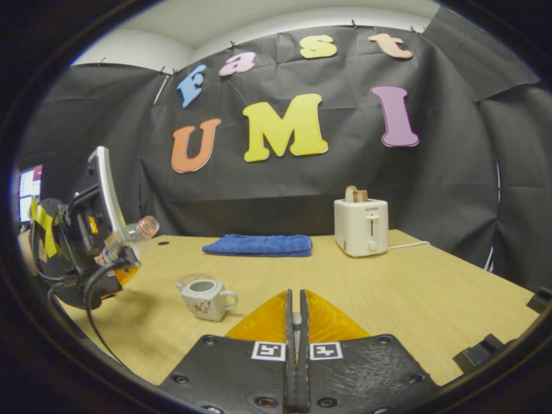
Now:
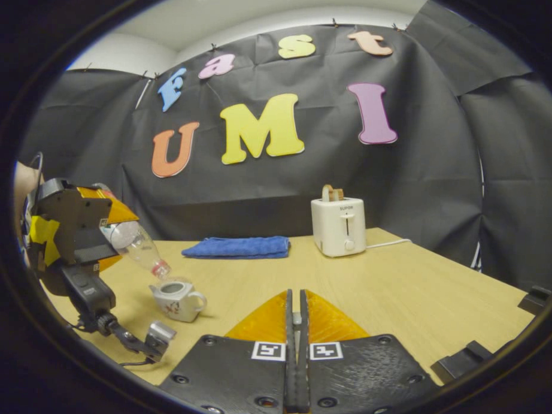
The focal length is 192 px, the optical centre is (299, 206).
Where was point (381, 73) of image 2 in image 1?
[402, 76]
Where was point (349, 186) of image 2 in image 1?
[372, 188]
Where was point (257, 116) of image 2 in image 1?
[280, 115]
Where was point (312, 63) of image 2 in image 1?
[334, 64]
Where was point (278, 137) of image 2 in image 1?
[301, 136]
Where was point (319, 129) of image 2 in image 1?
[343, 130]
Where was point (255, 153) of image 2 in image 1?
[279, 152]
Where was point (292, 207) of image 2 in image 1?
[314, 206]
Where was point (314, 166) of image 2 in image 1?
[337, 166]
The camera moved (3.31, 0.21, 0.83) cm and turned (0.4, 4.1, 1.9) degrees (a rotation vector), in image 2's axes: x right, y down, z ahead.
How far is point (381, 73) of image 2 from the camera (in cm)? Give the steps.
Same point in image 1: (402, 76)
Lens distortion: too large to triangulate
Estimated depth ≈ 58.2 cm
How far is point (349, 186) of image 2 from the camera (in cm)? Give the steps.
Same point in image 1: (372, 188)
Lens distortion: small
With the camera's turn undone = (372, 188) rotated by (-0.4, -4.1, -1.9) degrees = (356, 188)
Parallax in x = 356 - 349 = 7 px, too small to triangulate
Estimated depth ≈ 70.5 cm
